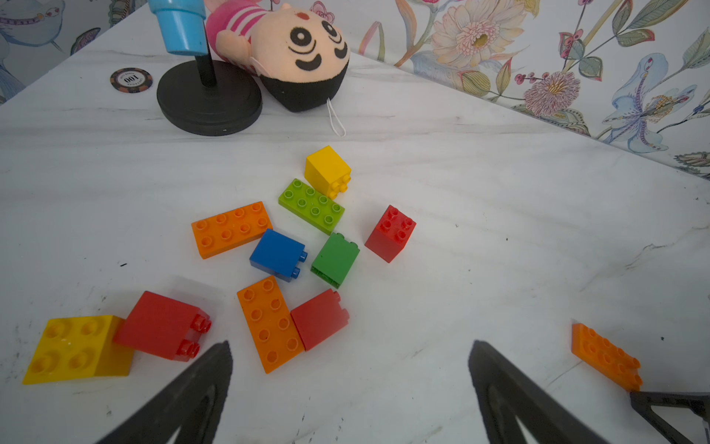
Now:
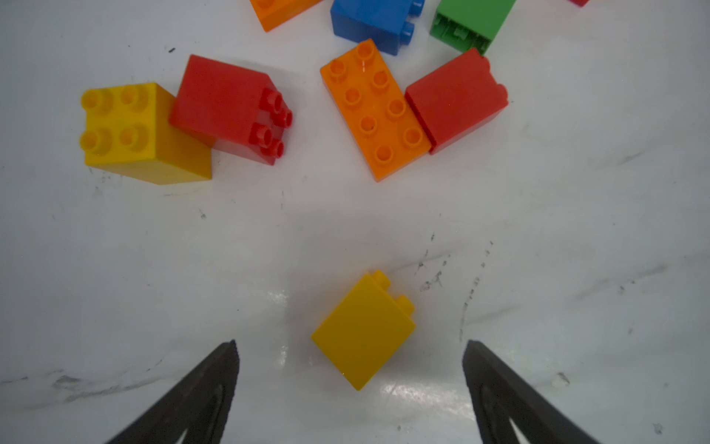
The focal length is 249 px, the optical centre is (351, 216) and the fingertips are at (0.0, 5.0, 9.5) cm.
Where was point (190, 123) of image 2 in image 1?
[130, 340]
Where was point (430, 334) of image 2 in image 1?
out of view
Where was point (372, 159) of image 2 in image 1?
[264, 360]
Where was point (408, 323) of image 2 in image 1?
out of view
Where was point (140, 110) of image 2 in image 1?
[93, 336]
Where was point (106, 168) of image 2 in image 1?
[41, 383]
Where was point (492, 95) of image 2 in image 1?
[340, 317]
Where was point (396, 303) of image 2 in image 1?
out of view
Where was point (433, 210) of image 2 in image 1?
[305, 395]
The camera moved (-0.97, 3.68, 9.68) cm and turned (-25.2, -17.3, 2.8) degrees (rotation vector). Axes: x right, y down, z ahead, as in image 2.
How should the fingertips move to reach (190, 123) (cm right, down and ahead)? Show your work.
In image 1: (130, 340)
Lens distortion: small, but non-square pixels can throw off triangulation
Estimated depth ≈ 11.1 cm
Right of the camera ≈ -7.2 cm
Down from the camera ≈ -3.9 cm
From the fingertips = (right, down, depth) - fingertips = (-7.2, -3.9, 11.1) - (0.0, 5.0, 9.5) = (-7.2, -8.9, 1.6) cm
Between the fingers? no
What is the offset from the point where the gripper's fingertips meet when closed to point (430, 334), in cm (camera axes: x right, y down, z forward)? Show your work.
In image 1: out of view, so can't triangulate
Estimated depth ≈ 12.5 cm
Right of the camera ≈ 3.9 cm
Down from the camera ≈ 5.6 cm
From the fingertips = (right, down, depth) - fingertips = (3.9, 5.6, 12.5) - (0.0, 5.0, 9.5) = (3.9, 0.6, 3.0) cm
Between the fingers? no
